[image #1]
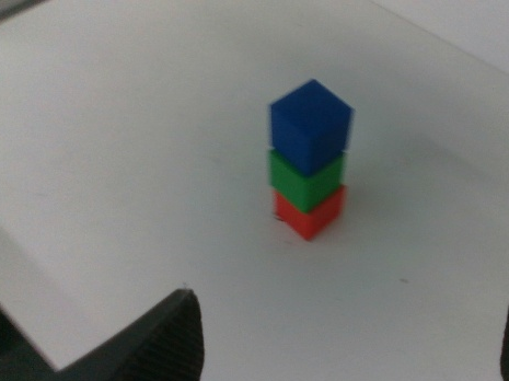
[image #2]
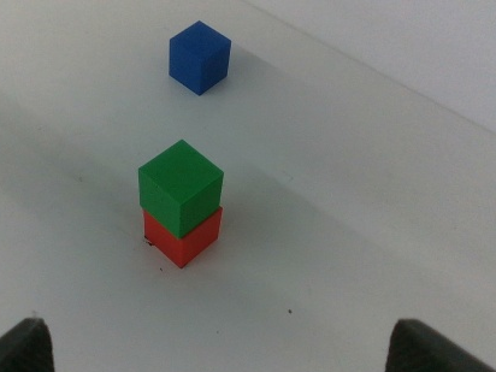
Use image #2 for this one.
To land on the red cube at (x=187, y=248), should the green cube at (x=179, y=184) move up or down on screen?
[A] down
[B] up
A

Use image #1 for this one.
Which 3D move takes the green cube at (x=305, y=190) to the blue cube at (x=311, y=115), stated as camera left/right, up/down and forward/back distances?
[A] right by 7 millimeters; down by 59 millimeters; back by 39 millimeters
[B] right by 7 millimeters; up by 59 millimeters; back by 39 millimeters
B

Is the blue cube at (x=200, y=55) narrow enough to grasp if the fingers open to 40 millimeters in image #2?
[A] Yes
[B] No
B

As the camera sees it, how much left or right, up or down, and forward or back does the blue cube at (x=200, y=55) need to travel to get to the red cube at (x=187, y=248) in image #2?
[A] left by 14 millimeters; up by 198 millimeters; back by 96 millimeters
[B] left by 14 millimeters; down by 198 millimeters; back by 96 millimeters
B

